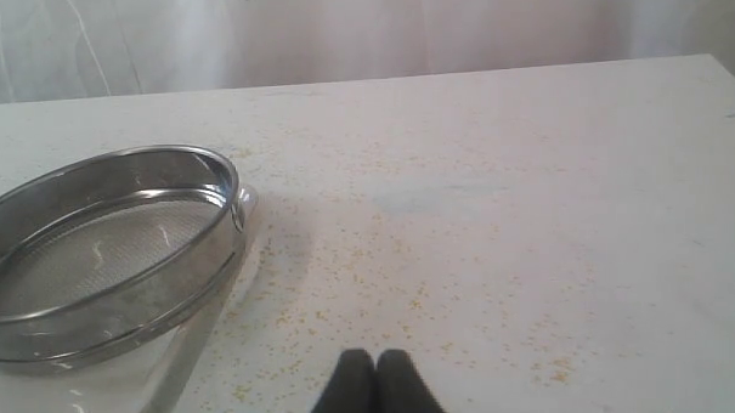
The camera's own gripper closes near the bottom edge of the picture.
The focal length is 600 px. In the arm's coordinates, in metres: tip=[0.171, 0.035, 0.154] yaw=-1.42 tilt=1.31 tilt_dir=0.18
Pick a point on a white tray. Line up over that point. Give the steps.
White tray: at (85, 411)
Going straight down, the gripper lands: below the picture
Error right in the picture ≈ -0.171 m
Error up in the picture ≈ 0.139 m
Picture right, in the arm's axes = (cos(yaw), sin(yaw)) = (cos(-1.42), sin(-1.42)) = (0.150, -0.989)
Picture up, in the arm's axes = (-sin(yaw), cos(yaw)) = (0.989, 0.150)
Move = error right · picture right + error up · picture up = -0.171 · (0.150, -0.989) + 0.139 · (0.989, 0.150) = (0.112, 0.190) m
New position = tip + move = (0.171, 0.035) + (0.112, 0.190) = (0.283, 0.225) m
Distance to move = √(0.112² + 0.190²) = 0.221 m
Lined up before moving (within 0.02 m)? 0.221 ≥ 0.02, so no
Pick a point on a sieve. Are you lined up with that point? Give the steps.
Sieve: at (97, 252)
Going straight down, the gripper lands: below the picture
Error right in the picture ≈ -0.222 m
Error up in the picture ≈ 0.296 m
Picture right, in the arm's axes = (cos(yaw), sin(yaw)) = (cos(-1.42), sin(-1.42)) = (0.150, -0.989)
Picture up, in the arm's axes = (-sin(yaw), cos(yaw)) = (0.989, 0.150)
Move = error right · picture right + error up · picture up = -0.222 · (0.150, -0.989) + 0.296 · (0.989, 0.150) = (0.259, 0.264) m
New position = tip + move = (0.171, 0.035) + (0.259, 0.264) = (0.430, 0.299) m
Distance to move = √(0.259² + 0.264²) = 0.370 m
Lined up (within 0.02 m)? 0.370 ≥ 0.02, so no
